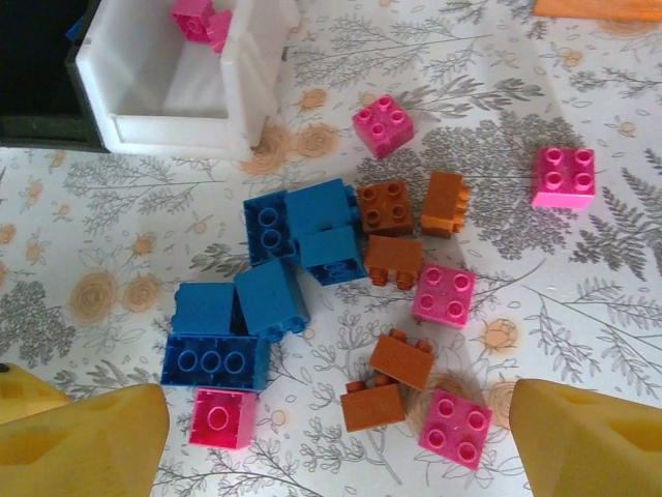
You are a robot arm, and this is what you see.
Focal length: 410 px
Which object is more distant from the gripper's fingertips, the pink-filled white container at 175,83 or the pink brick at 455,428?
Answer:
The pink-filled white container
What sideways direction in this view does the brown brick at 373,405 need to be moved for it to be in line with the gripper?
Answer:
Left
Along the camera's depth axis, is the brown brick at 373,405 closer or farther than the pink-filled white container at 175,83?
Answer:
Closer
Tell me whether the brown brick at 373,405 needs to go down or up in the image to reach the pink-filled white container at 175,83.
Answer:
Up
